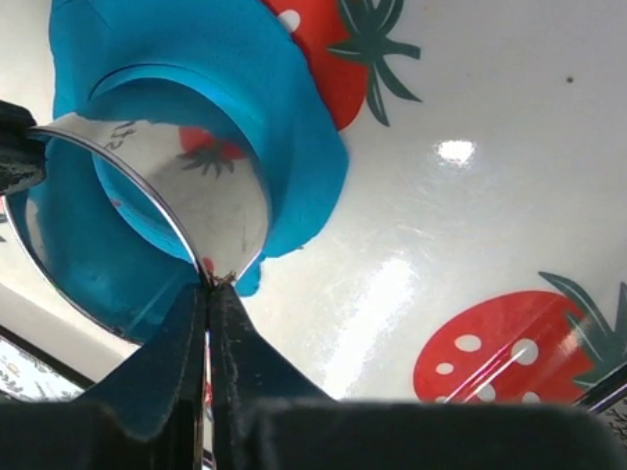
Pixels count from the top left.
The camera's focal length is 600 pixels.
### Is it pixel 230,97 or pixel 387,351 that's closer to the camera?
pixel 230,97

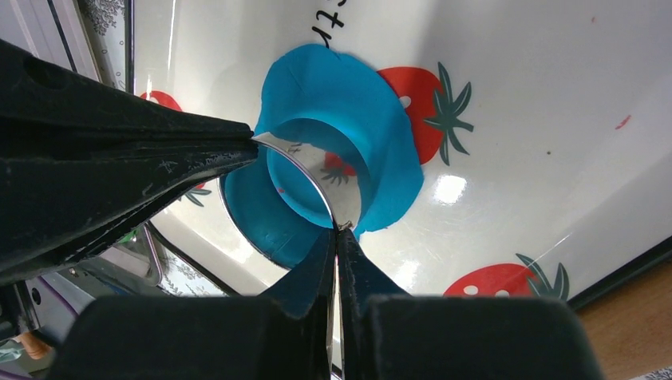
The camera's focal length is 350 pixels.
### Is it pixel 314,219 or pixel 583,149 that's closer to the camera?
pixel 583,149

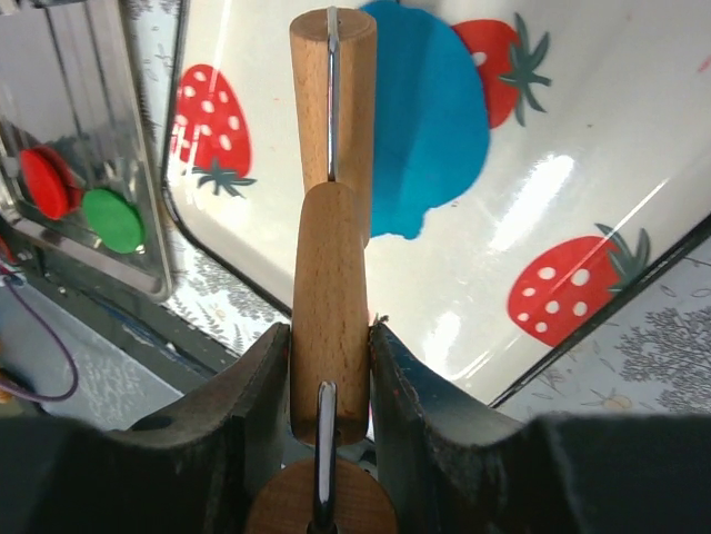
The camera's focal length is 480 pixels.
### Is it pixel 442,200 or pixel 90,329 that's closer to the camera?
pixel 442,200

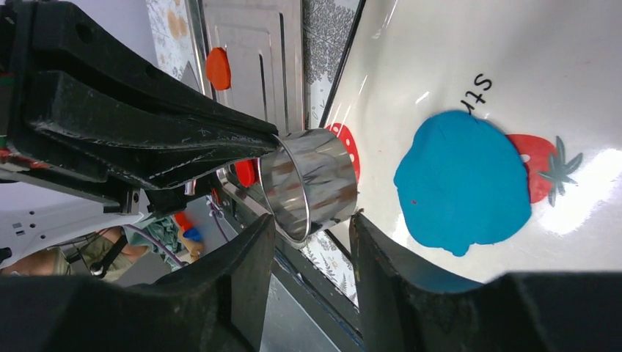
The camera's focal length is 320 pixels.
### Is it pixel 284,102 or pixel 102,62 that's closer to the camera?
pixel 102,62

